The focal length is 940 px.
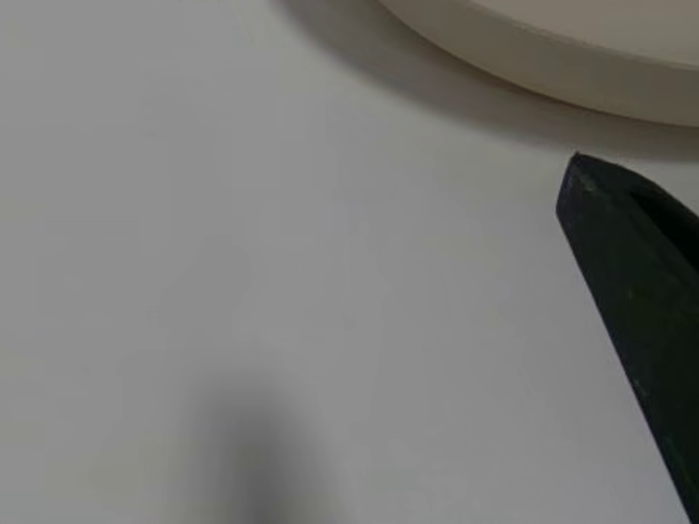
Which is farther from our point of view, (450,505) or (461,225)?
(461,225)

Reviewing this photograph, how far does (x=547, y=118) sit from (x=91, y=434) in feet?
0.49

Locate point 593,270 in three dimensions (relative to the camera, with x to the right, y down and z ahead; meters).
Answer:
(0.028, 0.001, 0.123)

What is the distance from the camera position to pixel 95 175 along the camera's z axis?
241 mm

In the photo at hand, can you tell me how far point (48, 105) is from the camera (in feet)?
0.84

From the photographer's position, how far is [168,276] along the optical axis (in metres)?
0.22

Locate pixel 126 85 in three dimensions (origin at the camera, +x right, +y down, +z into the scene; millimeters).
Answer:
(-64, -51, 264)

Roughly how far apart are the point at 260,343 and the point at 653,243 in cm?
11.7

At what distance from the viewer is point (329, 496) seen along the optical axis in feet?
0.63

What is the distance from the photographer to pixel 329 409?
8.06 inches

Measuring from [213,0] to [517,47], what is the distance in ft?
0.33

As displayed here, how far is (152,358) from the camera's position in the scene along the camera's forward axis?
0.21 metres

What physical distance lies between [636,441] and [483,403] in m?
0.03

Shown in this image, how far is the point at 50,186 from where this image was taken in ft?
0.78

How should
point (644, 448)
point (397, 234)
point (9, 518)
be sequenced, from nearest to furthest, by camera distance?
point (9, 518) → point (644, 448) → point (397, 234)

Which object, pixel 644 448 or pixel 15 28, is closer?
pixel 644 448

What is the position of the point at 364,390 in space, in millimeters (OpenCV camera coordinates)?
(2, 27, 208)

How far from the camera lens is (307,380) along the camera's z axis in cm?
20.8

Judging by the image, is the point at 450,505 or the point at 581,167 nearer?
the point at 581,167

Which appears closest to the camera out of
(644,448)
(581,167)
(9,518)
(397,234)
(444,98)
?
(581,167)

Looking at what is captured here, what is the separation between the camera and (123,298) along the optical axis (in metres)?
0.22

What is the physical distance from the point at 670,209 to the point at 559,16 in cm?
19.3

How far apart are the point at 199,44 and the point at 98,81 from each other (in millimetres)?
34
